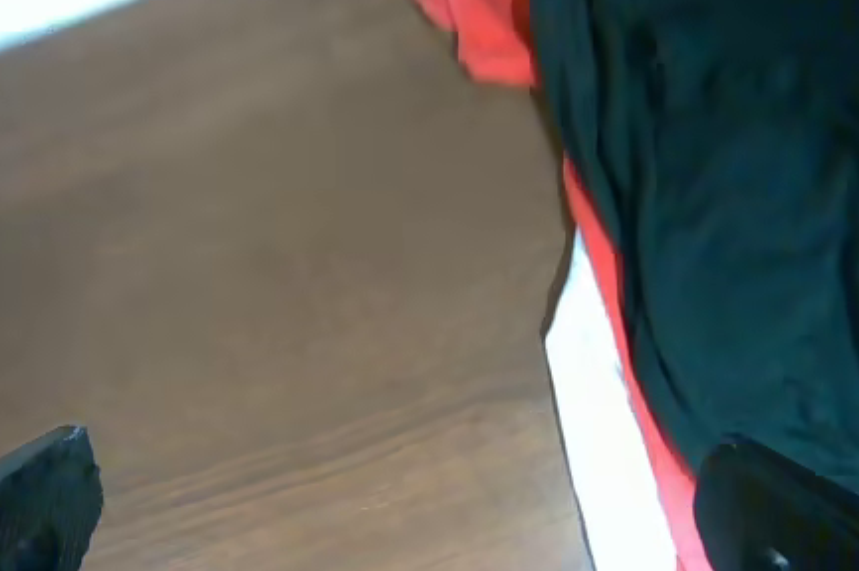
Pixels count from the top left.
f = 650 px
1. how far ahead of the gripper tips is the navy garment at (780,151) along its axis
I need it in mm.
around 347 millimetres
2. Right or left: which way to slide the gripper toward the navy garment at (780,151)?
right
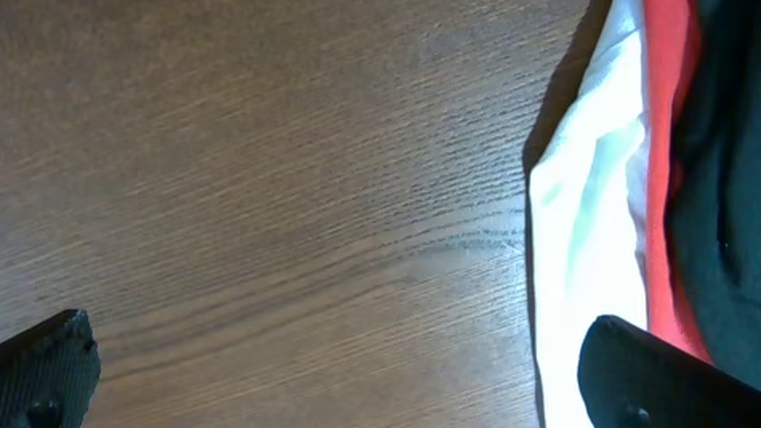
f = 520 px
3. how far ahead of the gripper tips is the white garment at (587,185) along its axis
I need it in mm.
around 118 millimetres
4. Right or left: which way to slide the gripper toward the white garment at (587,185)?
right
